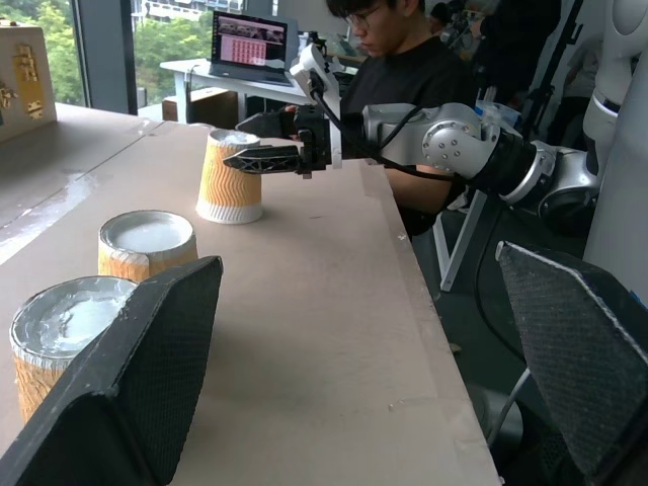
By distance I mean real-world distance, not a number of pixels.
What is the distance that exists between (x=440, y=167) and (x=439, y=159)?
13 millimetres

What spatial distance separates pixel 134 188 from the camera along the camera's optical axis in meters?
0.468

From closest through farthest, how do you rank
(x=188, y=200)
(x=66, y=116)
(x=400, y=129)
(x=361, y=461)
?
1. (x=361, y=461)
2. (x=400, y=129)
3. (x=188, y=200)
4. (x=66, y=116)

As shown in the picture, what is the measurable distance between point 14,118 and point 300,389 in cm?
56.7

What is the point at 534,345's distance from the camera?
3.43 inches

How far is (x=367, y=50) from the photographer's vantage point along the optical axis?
2.929ft

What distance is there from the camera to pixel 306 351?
287mm

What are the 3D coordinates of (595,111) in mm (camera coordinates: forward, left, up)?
(332, -230, 115)

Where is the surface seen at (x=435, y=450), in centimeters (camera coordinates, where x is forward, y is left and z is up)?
(23.3, -6.6, -12.0)

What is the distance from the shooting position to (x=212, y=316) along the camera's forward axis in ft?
0.312

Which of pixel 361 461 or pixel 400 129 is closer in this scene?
pixel 361 461

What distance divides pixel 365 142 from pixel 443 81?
22.00 inches

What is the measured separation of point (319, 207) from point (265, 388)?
0.283m

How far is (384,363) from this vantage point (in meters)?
0.287

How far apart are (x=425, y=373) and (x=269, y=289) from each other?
0.143 meters

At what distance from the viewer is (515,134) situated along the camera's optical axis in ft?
1.296

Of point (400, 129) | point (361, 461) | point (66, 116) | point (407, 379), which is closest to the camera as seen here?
point (361, 461)

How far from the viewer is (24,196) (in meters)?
0.415

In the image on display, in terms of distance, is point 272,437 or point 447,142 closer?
point 272,437

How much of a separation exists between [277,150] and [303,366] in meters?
0.213

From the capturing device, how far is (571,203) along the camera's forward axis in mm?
366

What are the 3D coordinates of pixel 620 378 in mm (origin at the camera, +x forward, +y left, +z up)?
(62, -47, -21)

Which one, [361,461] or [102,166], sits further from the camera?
[102,166]
